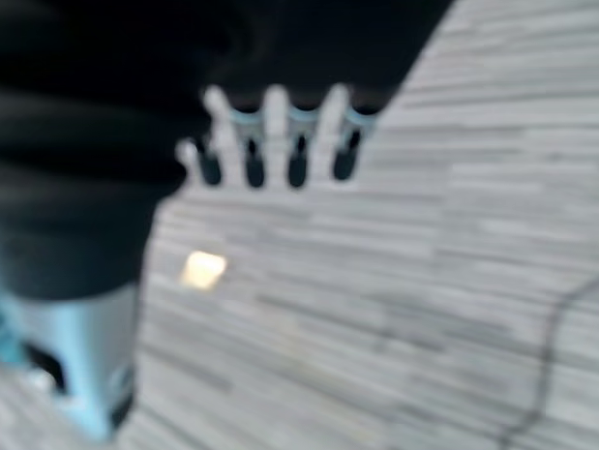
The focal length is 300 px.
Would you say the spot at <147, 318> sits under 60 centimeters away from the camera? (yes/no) no
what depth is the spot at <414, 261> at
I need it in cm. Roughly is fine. 62 centimeters
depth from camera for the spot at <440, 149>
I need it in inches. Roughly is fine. 28 inches
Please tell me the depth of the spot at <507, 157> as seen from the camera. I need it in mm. 646 millimeters
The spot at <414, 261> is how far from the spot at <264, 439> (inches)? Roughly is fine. 18 inches
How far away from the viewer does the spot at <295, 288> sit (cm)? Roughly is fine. 71 centimeters
